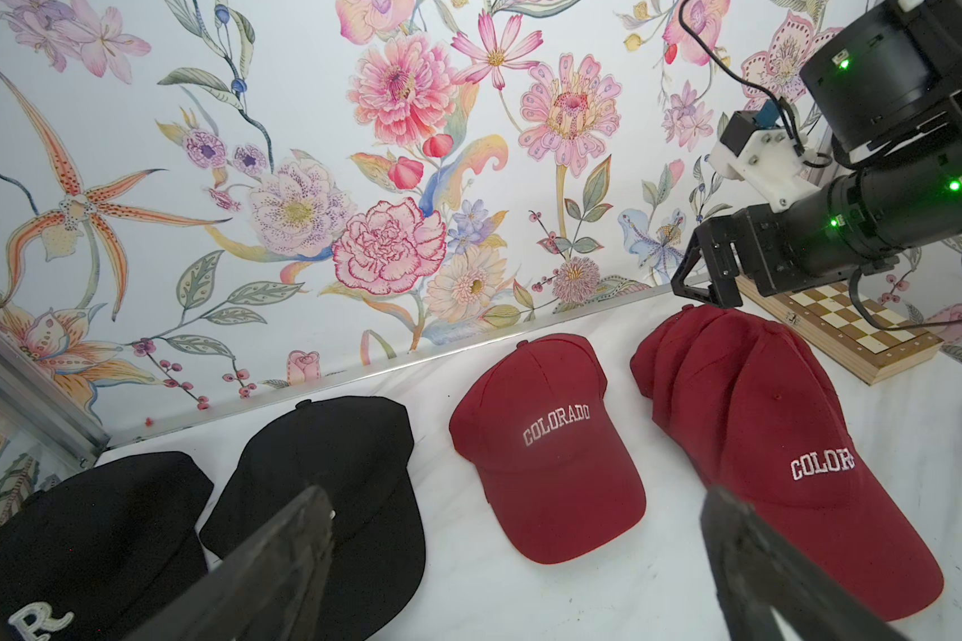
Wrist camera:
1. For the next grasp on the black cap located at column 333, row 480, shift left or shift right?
left
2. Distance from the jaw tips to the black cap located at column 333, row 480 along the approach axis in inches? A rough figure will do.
~7 in
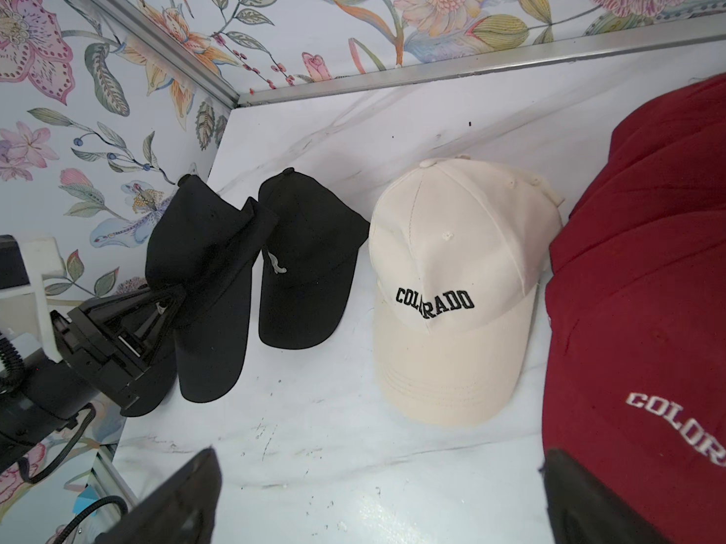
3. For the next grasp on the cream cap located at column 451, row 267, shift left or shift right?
right
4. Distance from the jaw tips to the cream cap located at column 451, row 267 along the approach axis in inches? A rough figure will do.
~7 in
